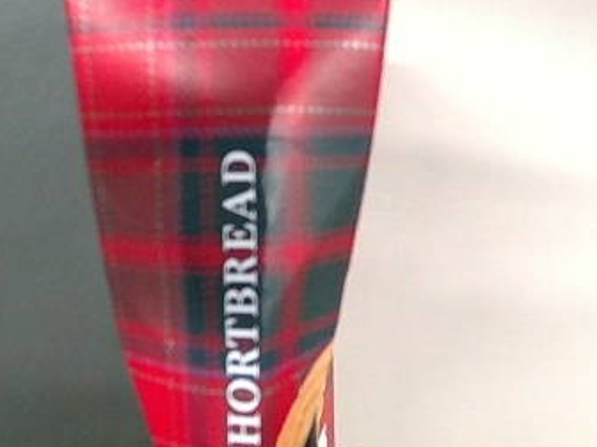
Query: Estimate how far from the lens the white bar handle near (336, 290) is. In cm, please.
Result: No white bar handle in view.
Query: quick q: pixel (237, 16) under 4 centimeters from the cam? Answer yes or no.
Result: No.
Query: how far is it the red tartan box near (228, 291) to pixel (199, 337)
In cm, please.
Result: Approx. 0.8 centimeters.
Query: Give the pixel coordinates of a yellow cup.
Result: No yellow cup in this image.
